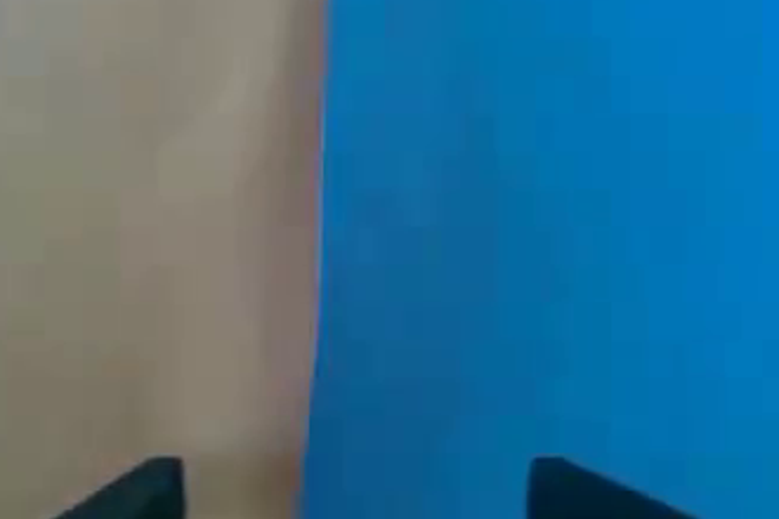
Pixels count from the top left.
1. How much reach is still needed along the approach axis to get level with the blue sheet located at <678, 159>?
~3.8 centimetres
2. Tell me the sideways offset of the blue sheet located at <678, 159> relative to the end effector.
5.9 centimetres right
